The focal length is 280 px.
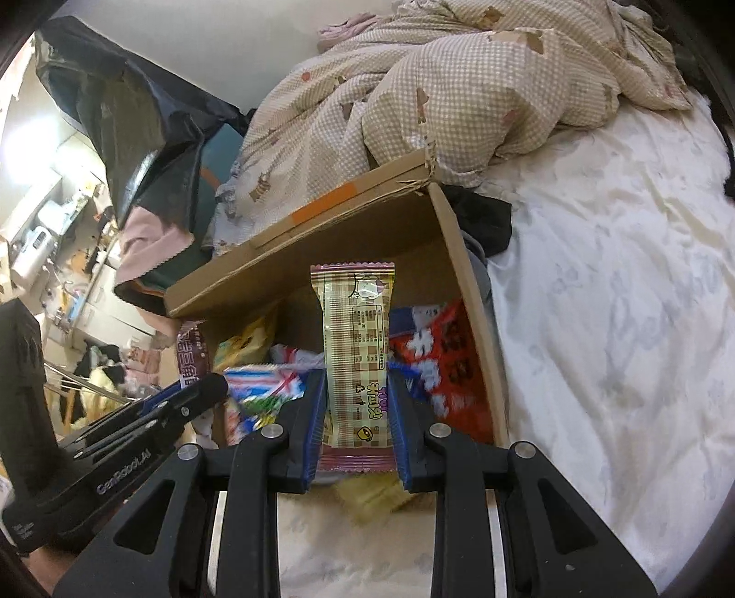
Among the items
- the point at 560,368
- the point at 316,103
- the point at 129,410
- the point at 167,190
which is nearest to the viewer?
the point at 129,410

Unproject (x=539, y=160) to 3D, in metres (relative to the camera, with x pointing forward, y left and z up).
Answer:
(0.260, -0.224, 0.178)

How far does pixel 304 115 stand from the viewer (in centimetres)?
47.6

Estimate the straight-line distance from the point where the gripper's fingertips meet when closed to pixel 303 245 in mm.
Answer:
98

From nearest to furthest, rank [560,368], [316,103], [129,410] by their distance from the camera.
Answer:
[129,410] → [560,368] → [316,103]

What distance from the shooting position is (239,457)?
64mm

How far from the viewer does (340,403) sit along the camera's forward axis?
4.48 inches

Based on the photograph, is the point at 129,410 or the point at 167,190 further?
the point at 167,190

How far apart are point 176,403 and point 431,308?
0.18m

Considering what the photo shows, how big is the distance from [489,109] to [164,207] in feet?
2.12

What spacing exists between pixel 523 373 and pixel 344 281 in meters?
0.18

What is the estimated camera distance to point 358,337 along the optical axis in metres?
0.11

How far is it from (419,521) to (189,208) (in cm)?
65.6

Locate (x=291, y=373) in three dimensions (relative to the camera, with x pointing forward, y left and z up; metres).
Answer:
(0.201, 0.048, -0.050)

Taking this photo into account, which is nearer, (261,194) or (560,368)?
(560,368)

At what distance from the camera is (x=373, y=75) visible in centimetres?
36.1

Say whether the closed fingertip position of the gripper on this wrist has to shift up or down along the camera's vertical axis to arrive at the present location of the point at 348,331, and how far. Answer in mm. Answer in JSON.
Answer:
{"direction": "up", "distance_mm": 26}

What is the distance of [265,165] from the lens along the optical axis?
0.54 metres

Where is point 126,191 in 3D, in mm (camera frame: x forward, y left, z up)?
(630, 743, 369)

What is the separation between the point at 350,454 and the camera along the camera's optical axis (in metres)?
0.12

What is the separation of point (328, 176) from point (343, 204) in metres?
0.12

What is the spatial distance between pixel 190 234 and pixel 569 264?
621 millimetres

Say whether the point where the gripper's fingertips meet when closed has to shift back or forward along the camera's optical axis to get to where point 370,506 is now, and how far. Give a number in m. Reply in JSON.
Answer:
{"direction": "forward", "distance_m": 0.020}

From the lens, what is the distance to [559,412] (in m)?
0.17

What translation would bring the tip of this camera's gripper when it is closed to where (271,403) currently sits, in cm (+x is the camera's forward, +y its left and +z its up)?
(6.1, 6.3, -3.4)

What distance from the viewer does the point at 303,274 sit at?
24.5 cm

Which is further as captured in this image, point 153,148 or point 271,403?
point 153,148
